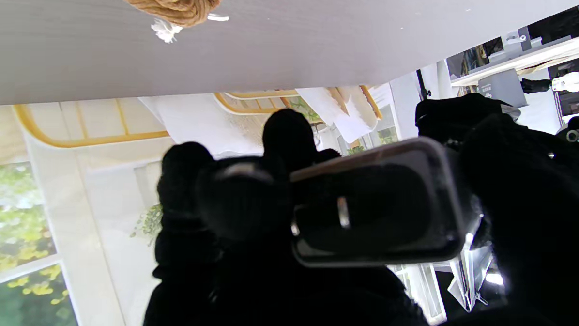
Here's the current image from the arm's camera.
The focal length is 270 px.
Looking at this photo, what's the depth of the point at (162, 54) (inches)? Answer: 12.5
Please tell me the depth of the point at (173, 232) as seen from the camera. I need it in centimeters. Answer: 9.6
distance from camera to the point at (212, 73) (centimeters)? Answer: 42.0
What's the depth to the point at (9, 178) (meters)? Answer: 0.342
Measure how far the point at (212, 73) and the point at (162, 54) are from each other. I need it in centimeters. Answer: 10.7
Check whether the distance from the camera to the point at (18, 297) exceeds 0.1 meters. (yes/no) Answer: Yes
